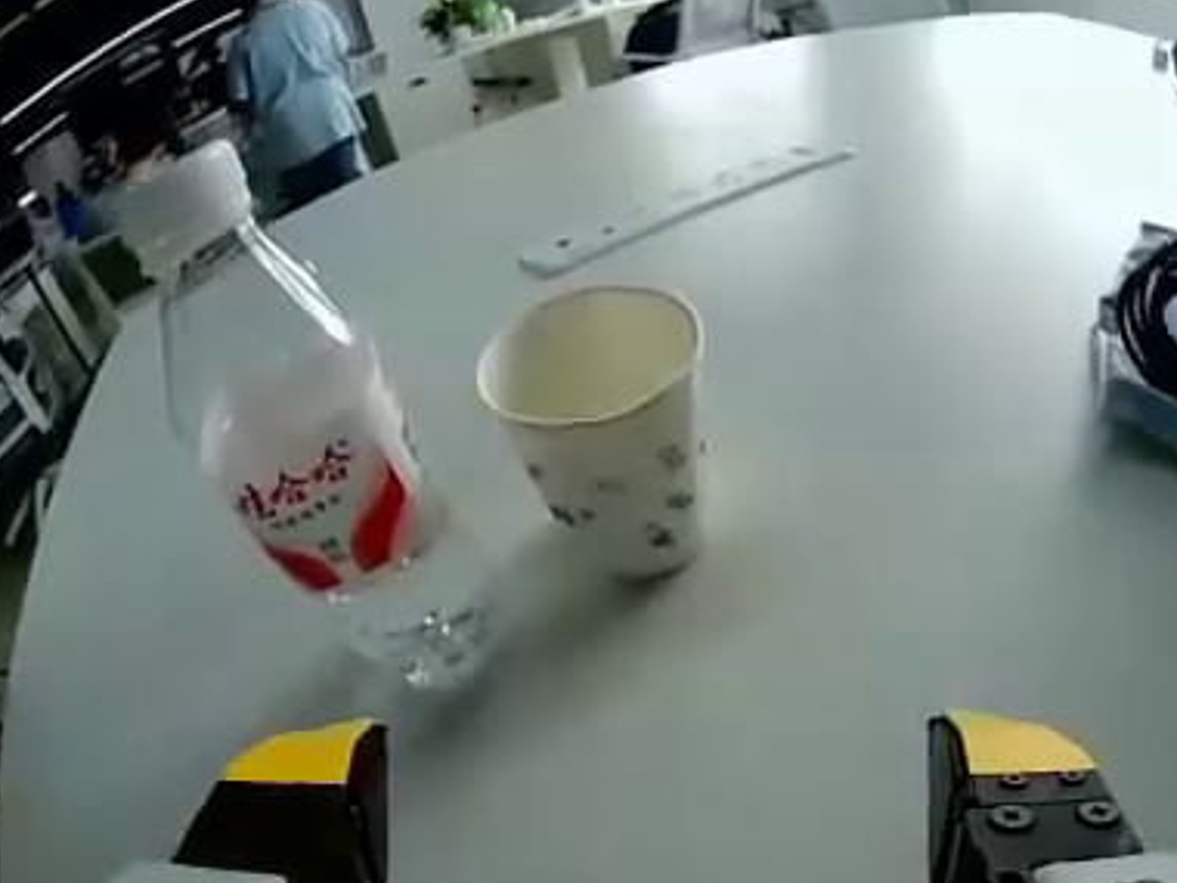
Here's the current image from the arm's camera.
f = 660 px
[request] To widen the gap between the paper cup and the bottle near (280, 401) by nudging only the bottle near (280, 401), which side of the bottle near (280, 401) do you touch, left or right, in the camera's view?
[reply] Right.
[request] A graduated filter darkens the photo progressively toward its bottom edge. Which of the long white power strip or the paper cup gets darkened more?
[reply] The paper cup.
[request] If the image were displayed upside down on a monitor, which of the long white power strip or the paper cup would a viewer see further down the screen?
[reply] The long white power strip.
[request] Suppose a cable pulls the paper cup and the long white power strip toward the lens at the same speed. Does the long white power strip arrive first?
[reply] No.
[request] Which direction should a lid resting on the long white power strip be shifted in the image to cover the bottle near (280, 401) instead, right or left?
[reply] Left.
